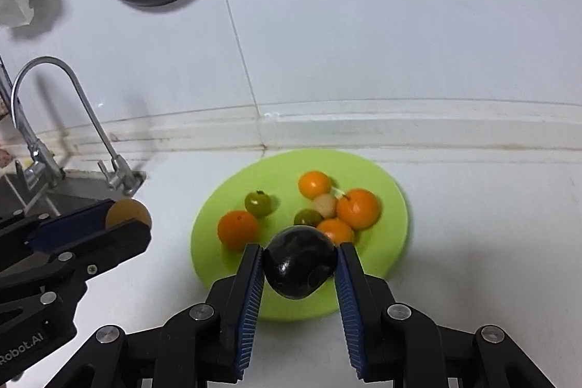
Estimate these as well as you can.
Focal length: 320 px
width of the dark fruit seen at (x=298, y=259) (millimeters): 28
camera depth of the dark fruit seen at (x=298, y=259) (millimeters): 110
